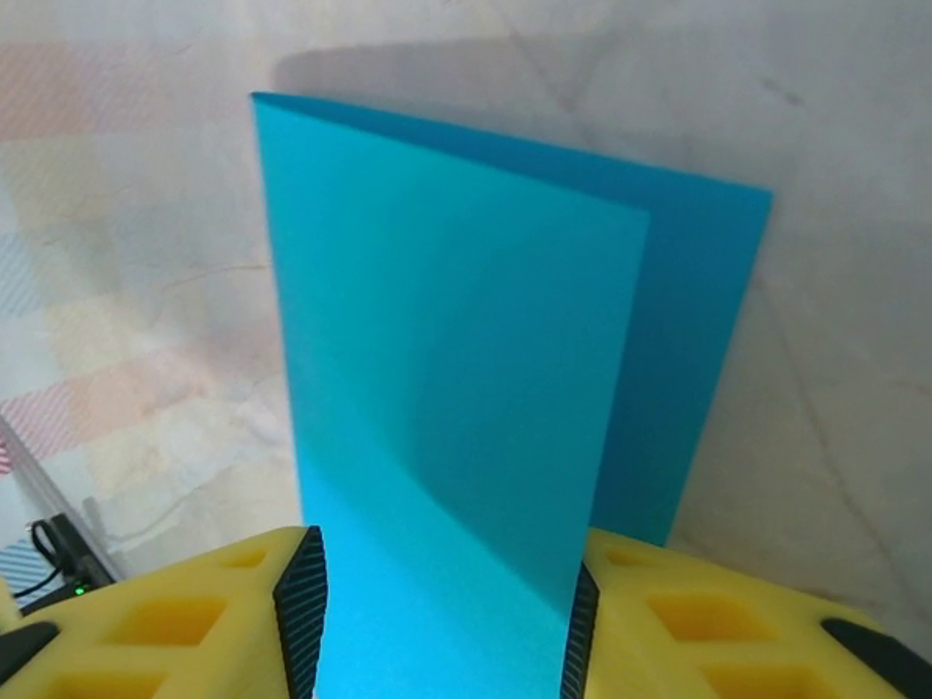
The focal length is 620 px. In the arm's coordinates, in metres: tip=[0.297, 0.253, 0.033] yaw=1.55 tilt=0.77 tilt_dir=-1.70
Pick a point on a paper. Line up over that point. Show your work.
Paper: at (460, 268)
Going straight down, the gripper lands at: (472, 528)
Gap right in the image ≈ -0.005 m
Gap up in the image ≈ 0.042 m
Image right, in the arm's axes = (cos(yaw), sin(yaw)) = (cos(1.55), sin(1.55)) = (0.021, 1.000)
Image up, in the arm's axes = (-sin(yaw), cos(yaw)) = (-1.000, 0.021)
Move = gap right · image right + gap up · image up = -0.005 · (0.021, 1.000) + 0.042 · (-1.000, 0.021) = (-0.042, -0.004) m
Goal = tip + move = (0.297, 0.253) + (-0.042, -0.004) = (0.255, 0.249) m
Distance to move = √((-0.042)² + (-0.004)²) = 0.042 m
Already lined up (within 0.02 m)? 0.042 ≥ 0.02, so no
